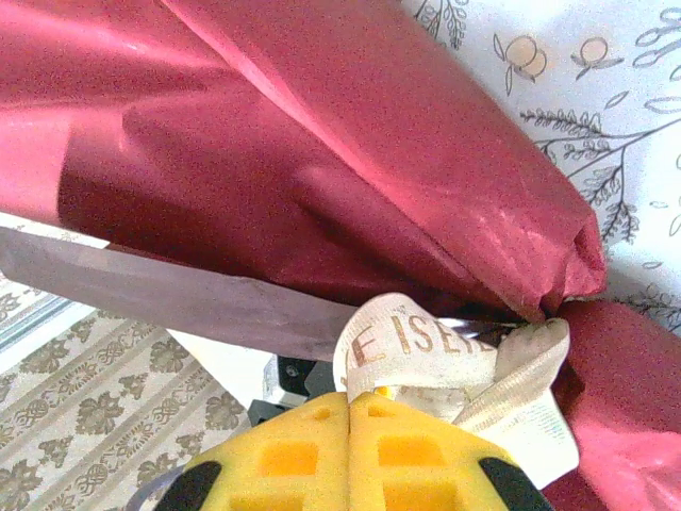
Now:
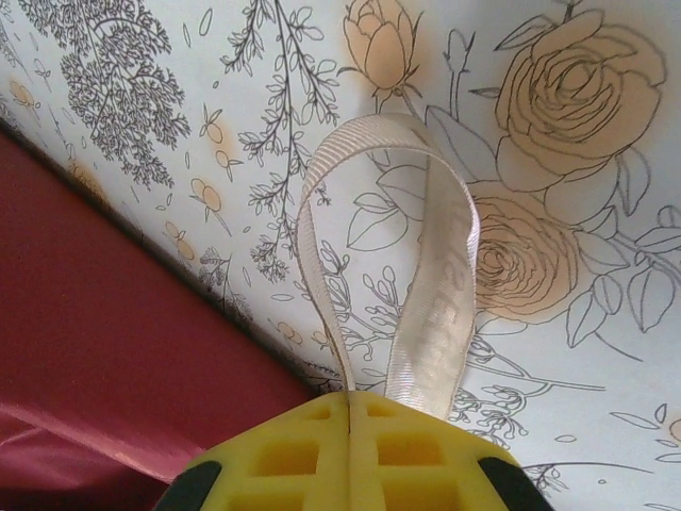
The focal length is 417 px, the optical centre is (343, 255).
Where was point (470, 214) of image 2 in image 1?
out of view
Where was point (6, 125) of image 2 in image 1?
out of view
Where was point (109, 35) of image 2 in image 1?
out of view
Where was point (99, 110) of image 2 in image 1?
out of view
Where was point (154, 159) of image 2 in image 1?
out of view
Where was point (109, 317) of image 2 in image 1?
out of view
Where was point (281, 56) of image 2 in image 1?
out of view
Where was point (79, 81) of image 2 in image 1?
out of view
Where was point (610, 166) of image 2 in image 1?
out of view
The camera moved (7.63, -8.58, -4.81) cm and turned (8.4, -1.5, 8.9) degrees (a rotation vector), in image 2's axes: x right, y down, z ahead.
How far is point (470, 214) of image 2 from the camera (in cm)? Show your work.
In image 1: out of view, so can't triangulate
Depth by eye ≈ 9.8 cm
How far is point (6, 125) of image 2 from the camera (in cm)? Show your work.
In image 1: out of view, so can't triangulate
Depth by eye ≈ 22.2 cm
